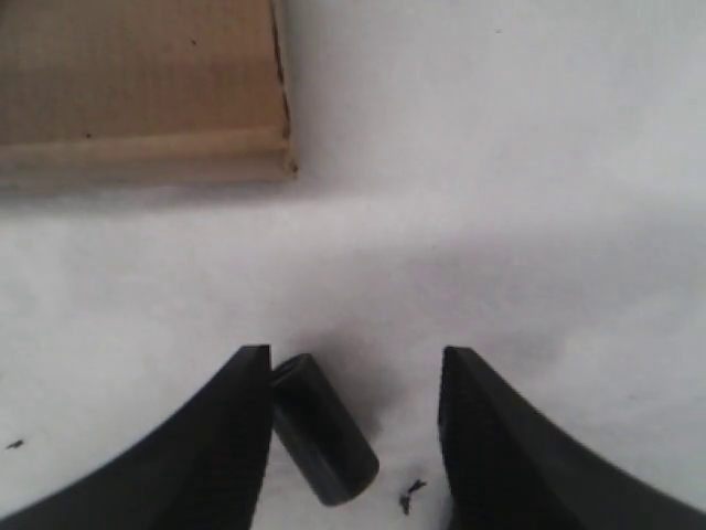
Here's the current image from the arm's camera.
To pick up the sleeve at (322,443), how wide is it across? approximately 1.7cm
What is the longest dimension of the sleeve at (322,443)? approximately 3.5cm
